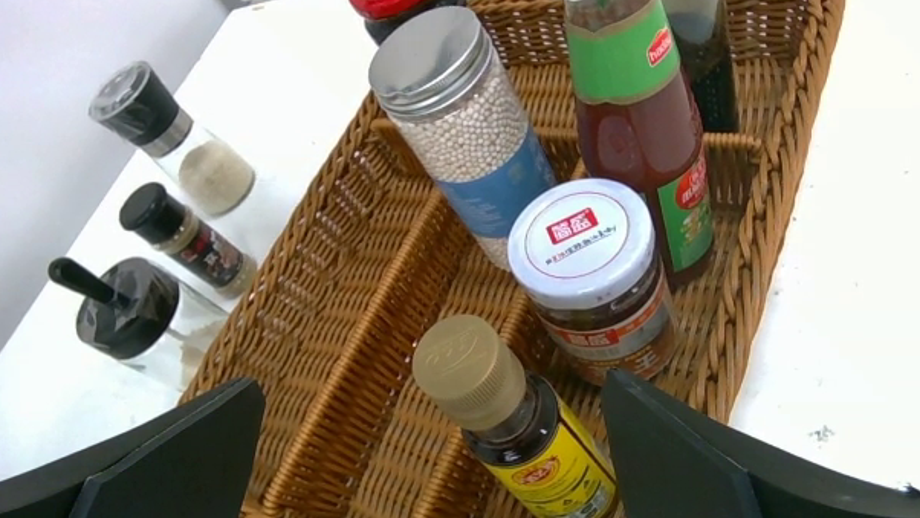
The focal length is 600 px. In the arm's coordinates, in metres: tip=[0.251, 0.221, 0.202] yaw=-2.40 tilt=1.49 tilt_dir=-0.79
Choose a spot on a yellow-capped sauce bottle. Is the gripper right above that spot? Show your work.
Yellow-capped sauce bottle: at (517, 425)
Spot straight below the gripper: (550, 495)
Gap right in the picture ~ 0.003 m
Gap up in the picture ~ 0.012 m
Picture right, in the arm's axes = (cos(yaw), sin(yaw)) = (cos(-2.40), sin(-2.40)) = (-0.737, -0.675)
Picture up, in the arm's axes = (-sin(yaw), cos(yaw)) = (0.675, -0.737)
Move = gap right * picture right + gap up * picture up = 0.003 * (-0.737, -0.675) + 0.012 * (0.675, -0.737) = (0.006, -0.011) m
New position = tip + move = (0.251, 0.221) + (0.006, -0.011) = (0.257, 0.210) m
Distance to move = sqrt(0.006**2 + (-0.011)**2) = 0.013 m
Lined up (within 0.02 m)? 0.013 < 0.02, so yes
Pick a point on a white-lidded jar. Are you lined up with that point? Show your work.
White-lidded jar: at (586, 262)
Spot straight below the gripper: (550, 495)
Gap right in the picture ~ 0.031 m
Gap up in the picture ~ 0.086 m
Picture right, in the arm's axes = (cos(yaw), sin(yaw)) = (cos(-2.40), sin(-2.40)) = (-0.737, -0.675)
Picture up, in the arm's axes = (-sin(yaw), cos(yaw)) = (0.675, -0.737)
Move = gap right * picture right + gap up * picture up = 0.031 * (-0.737, -0.675) + 0.086 * (0.675, -0.737) = (0.035, -0.084) m
New position = tip + move = (0.251, 0.221) + (0.035, -0.084) = (0.286, 0.137) m
Distance to move = sqrt(0.035**2 + (-0.084)**2) = 0.091 m
Lined up (within 0.02 m)? 0.091 >= 0.02, so no
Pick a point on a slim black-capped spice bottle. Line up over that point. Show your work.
Slim black-capped spice bottle: at (153, 216)
Spot straight below the gripper: (550, 495)
Gap right in the picture ~ -0.256 m
Gap up in the picture ~ 0.225 m
Picture right, in the arm's axes = (cos(yaw), sin(yaw)) = (cos(-2.40), sin(-2.40)) = (-0.737, -0.675)
Picture up, in the arm's axes = (-sin(yaw), cos(yaw)) = (0.675, -0.737)
Move = gap right * picture right + gap up * picture up = -0.256 * (-0.737, -0.675) + 0.225 * (0.675, -0.737) = (0.341, 0.007) m
New position = tip + move = (0.251, 0.221) + (0.341, 0.007) = (0.592, 0.228) m
Distance to move = sqrt(0.341**2 + 0.007**2) = 0.341 m
Lined up before the move (within 0.02 m)? 0.341 >= 0.02, so no
